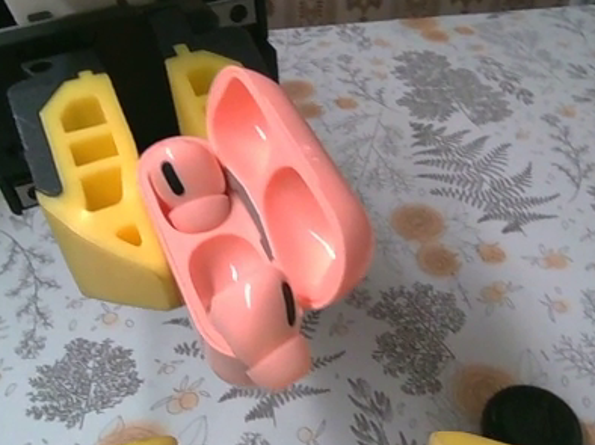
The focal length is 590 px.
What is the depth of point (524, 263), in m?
0.40
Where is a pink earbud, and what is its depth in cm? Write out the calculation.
Location: (254, 314)
Endpoints: (238, 283), (297, 379)
Apparent size = sqrt((297 - 238)^2 + (379 - 283)^2) = 113 px
Actual size ≈ 2.1 cm
Distance from the camera = focal length * actual size / apparent size = 590 * 2.1 / 113 = 11.0 cm
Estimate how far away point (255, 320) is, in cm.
10.3
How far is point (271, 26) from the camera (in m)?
0.76
